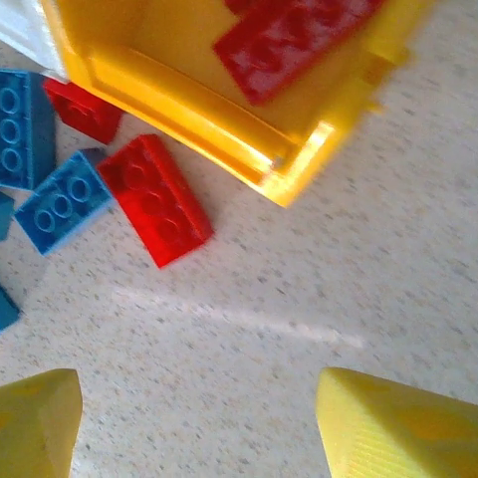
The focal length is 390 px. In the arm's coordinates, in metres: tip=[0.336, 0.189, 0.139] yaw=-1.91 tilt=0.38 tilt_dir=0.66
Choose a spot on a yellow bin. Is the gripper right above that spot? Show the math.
Yellow bin: at (140, 54)
Going straight down, the gripper lands at: (270, 249)
Error right in the image ≈ -0.058 m
Error up in the image ≈ 0.095 m
Image right, in the arm's axes = (cos(yaw), sin(yaw)) = (cos(-1.91), sin(-1.91)) = (-0.333, -0.943)
Image up, in the arm's axes = (-sin(yaw), cos(yaw)) = (0.943, -0.333)
Move = error right * image right + error up * image up = -0.058 * (-0.333, -0.943) + 0.095 * (0.943, -0.333) = (0.109, 0.023) m
Target = tip + move = (0.336, 0.189) + (0.109, 0.023) = (0.445, 0.212) m
Distance to move = sqrt(0.109^2 + 0.023^2) = 0.111 m
Lined up (within 0.02 m)? 0.111 >= 0.02, so no
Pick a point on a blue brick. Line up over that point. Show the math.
Blue brick: at (72, 196)
Going straight down, the gripper lands at: (270, 249)
Error right in the image ≈ -0.105 m
Error up in the image ≈ 0.028 m
Image right, in the arm's axes = (cos(yaw), sin(yaw)) = (cos(-1.91), sin(-1.91)) = (-0.333, -0.943)
Image up, in the arm's axes = (-sin(yaw), cos(yaw)) = (0.943, -0.333)
Move = error right * image right + error up * image up = -0.105 * (-0.333, -0.943) + 0.028 * (0.943, -0.333) = (0.061, 0.090) m
Target = tip + move = (0.336, 0.189) + (0.061, 0.090) = (0.397, 0.279) m
Distance to move = sqrt(0.061^2 + 0.090^2) = 0.109 m
Lined up to begin with (within 0.02 m)? 0.109 >= 0.02, so no
